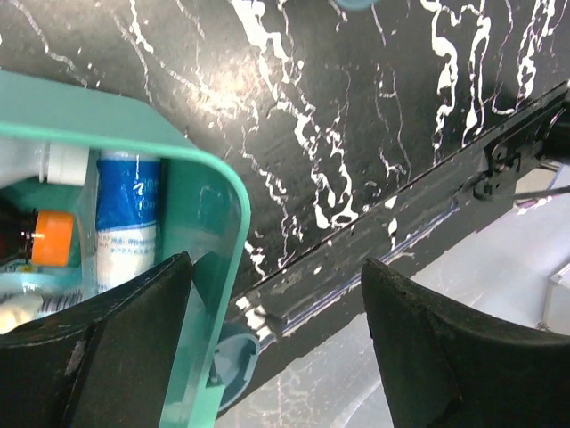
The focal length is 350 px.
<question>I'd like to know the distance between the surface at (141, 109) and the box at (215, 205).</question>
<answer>Around 7.1 cm, point to point.</answer>
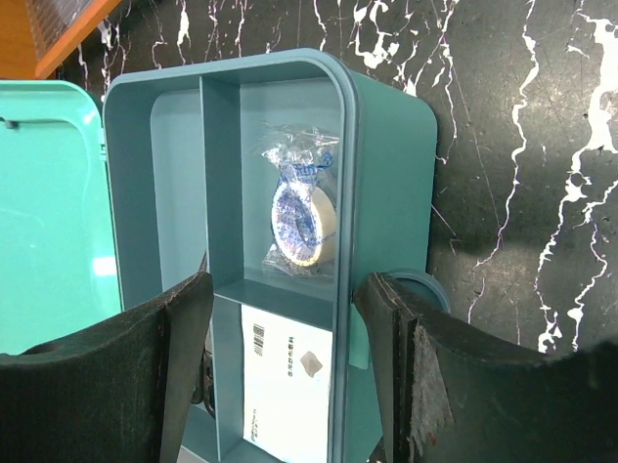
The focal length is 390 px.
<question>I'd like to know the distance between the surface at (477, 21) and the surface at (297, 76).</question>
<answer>Around 12.1 cm, point to point.</answer>
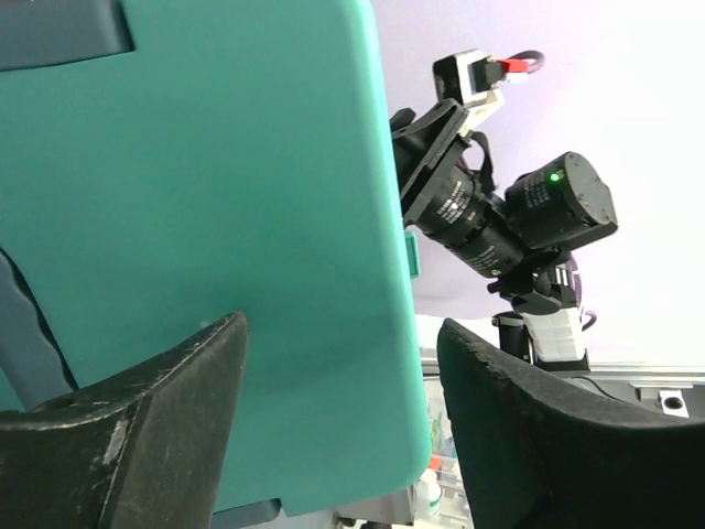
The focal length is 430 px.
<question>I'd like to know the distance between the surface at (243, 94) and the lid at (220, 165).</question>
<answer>Around 2.2 cm, point to point.</answer>
